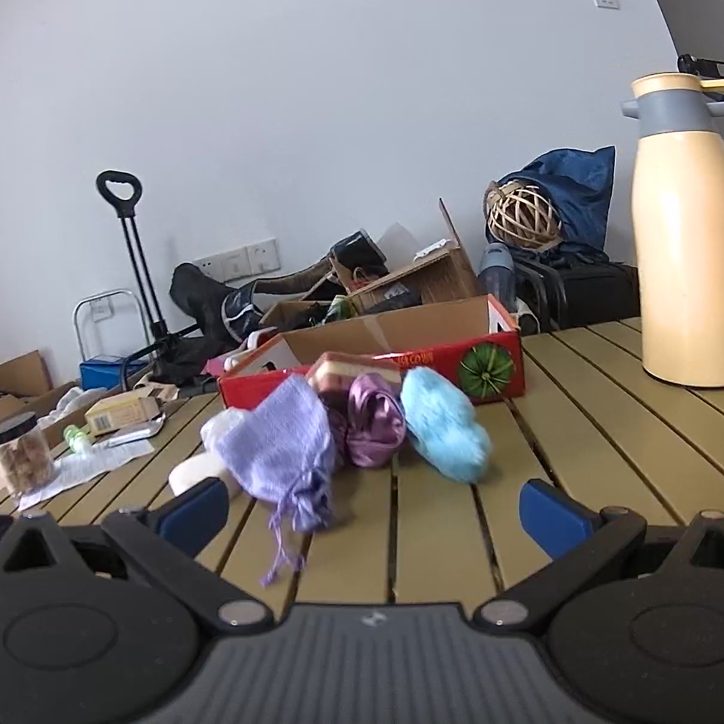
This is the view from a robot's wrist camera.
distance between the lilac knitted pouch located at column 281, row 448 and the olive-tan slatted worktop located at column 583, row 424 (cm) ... 26.5
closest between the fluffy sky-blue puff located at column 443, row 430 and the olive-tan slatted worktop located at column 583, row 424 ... fluffy sky-blue puff
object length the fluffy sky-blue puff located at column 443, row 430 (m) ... 0.097
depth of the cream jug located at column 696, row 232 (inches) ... 12.6
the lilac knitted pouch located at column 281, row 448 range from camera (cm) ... 35.9
